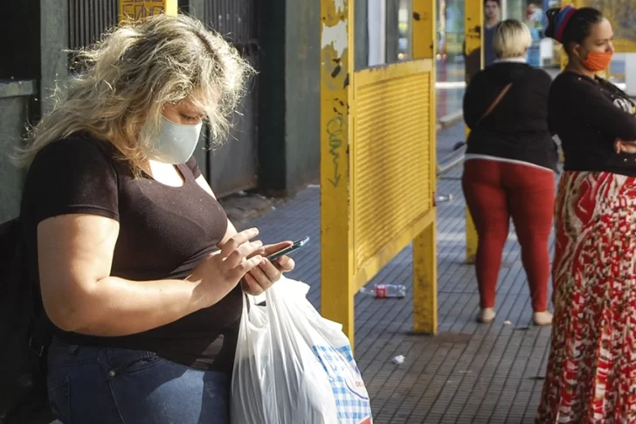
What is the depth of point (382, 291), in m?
7.266
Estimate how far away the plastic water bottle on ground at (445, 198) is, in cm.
1112.5
